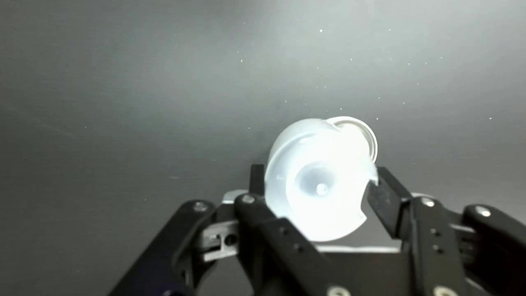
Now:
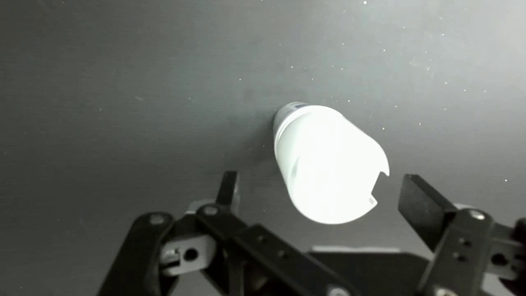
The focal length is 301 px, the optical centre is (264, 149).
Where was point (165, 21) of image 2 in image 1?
[172, 107]
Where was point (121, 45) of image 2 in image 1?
[144, 139]
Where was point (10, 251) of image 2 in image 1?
out of view
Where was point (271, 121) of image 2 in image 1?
hidden
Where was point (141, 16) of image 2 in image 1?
[152, 110]
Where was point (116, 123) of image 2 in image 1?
[161, 204]
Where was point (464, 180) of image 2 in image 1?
[459, 132]
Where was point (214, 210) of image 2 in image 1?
on the gripper
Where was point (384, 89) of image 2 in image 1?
[364, 88]
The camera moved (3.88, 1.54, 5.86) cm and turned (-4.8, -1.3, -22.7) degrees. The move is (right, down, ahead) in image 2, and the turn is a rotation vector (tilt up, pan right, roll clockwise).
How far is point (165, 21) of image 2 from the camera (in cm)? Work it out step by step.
Match in image 1: (172, 107)
Lens distortion: small
Corrected for the turn = (172, 107) rotated by (4.8, 1.3, 22.7) degrees = (206, 50)
Disparity in x = 206 - 165 = 41 px
Pixels from centre = 206 - 264 = -58 px
Depth = (focal length × move right - pixels from centre × move ahead) / disparity = (301 × 3.88 - (-58) × 5.86) / 41 = (1167.88 - (-339.88)) / 41 = 1507.76 / 41 = 36.8 cm
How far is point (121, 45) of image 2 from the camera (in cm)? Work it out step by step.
Match in image 1: (144, 139)
Lens distortion: small
Corrected for the turn = (144, 139) rotated by (4.8, 1.3, 22.7) degrees = (168, 70)
Disparity in x = 168 - 121 = 47 px
Pixels from centre = 168 - 264 = -96 px
Depth = (focal length × move right - pixels from centre × move ahead) / disparity = (301 × 3.88 - (-96) × 5.86) / 47 = (1167.88 - (-562.56)) / 47 = 1730.44 / 47 = 36.8 cm
